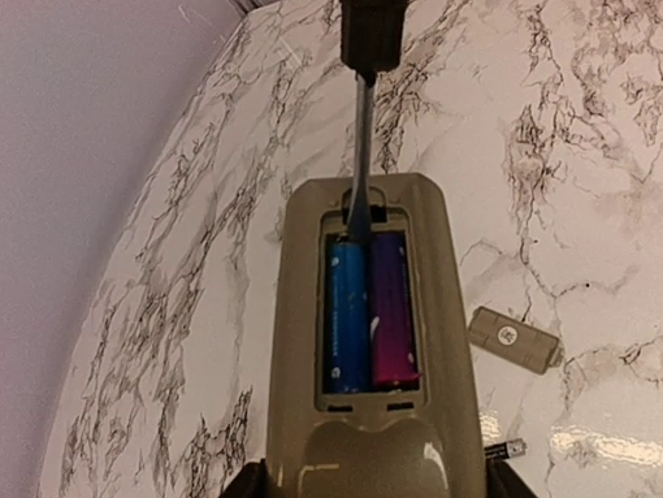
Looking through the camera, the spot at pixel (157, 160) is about 58.6 cm away.
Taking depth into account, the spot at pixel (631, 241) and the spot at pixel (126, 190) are 59.9 cm apart.
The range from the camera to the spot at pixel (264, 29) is 61.3 cm.
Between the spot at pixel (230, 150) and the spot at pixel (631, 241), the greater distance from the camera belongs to the spot at pixel (230, 150).
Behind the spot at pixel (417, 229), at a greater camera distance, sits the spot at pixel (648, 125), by 12.7 cm.
